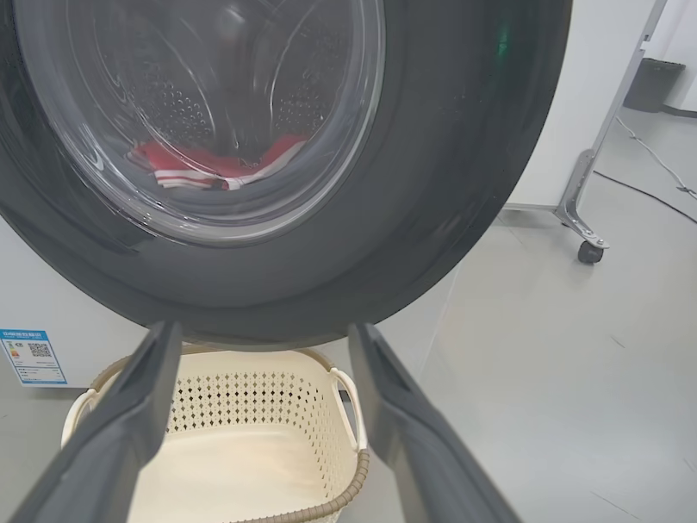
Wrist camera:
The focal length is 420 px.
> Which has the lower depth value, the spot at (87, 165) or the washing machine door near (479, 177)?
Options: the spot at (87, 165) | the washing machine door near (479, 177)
the washing machine door near (479, 177)
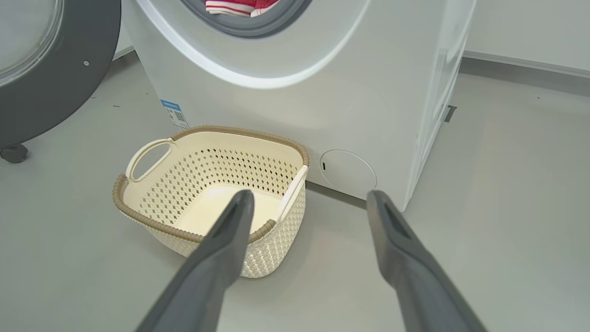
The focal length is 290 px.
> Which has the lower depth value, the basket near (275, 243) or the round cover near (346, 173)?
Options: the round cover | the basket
the basket
